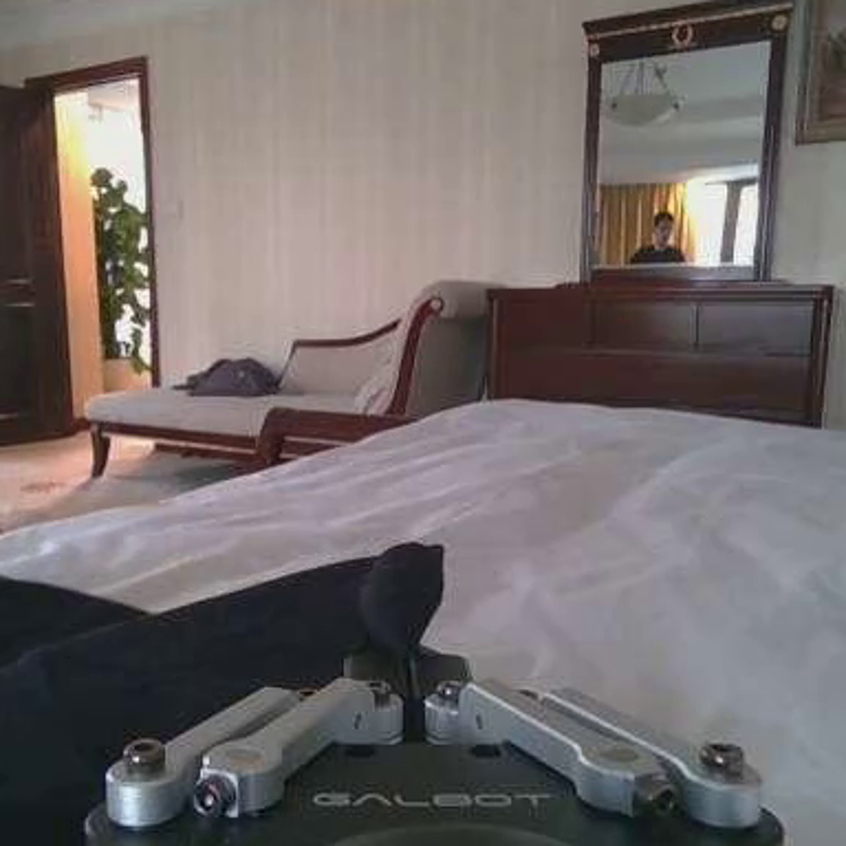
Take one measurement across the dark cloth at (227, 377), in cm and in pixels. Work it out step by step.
Real span ≈ 45.4 cm
Endpoints: (188, 377), (276, 377)
Span in the image = 276 - 188 = 88 px
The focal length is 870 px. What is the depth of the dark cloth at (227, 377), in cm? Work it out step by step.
Depth = focal length × real span / span in the image = 870 × 45.4 / 88 = 448.8 cm
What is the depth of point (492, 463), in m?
1.060
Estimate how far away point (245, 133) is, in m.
4.256
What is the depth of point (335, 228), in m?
4.082
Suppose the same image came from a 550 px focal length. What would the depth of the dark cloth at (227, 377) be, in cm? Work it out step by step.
Depth = focal length × real span / span in the image = 550 × 45.4 / 88 = 283.8 cm
